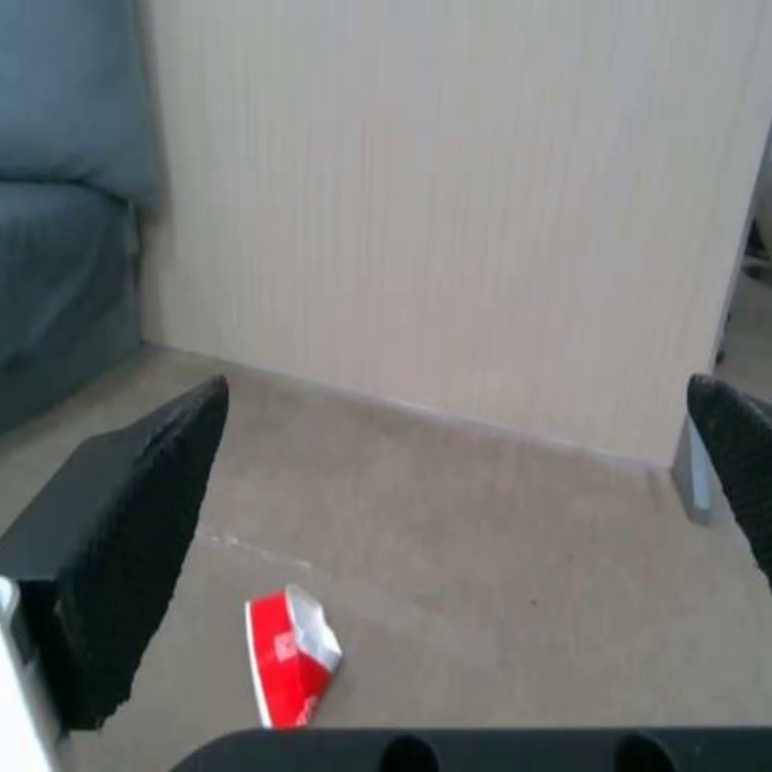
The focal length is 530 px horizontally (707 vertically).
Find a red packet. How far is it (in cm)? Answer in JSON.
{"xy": [291, 656], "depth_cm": 60.6}
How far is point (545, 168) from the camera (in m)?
0.929
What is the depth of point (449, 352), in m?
1.092
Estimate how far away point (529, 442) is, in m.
1.097
